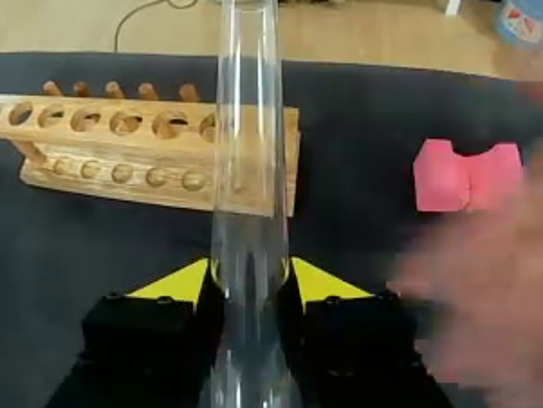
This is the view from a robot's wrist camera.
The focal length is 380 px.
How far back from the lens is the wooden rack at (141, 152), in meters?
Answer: Close to 0.216 meters.
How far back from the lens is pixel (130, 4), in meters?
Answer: Close to 1.568 meters.
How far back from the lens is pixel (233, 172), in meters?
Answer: Close to 0.110 meters.
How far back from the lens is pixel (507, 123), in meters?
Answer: Close to 0.305 meters.
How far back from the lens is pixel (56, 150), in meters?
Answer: Close to 0.298 meters.
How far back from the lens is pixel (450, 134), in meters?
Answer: Close to 0.303 meters.
